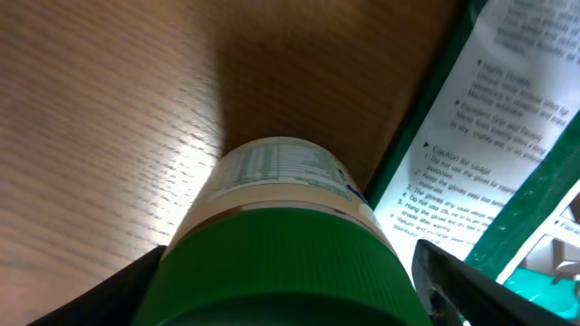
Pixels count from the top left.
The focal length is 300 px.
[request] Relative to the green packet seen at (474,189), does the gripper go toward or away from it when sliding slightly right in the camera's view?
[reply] toward
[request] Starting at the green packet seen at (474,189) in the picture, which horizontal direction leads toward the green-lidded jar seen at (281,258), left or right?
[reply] left
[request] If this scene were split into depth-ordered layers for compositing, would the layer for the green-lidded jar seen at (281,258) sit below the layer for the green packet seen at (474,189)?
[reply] no
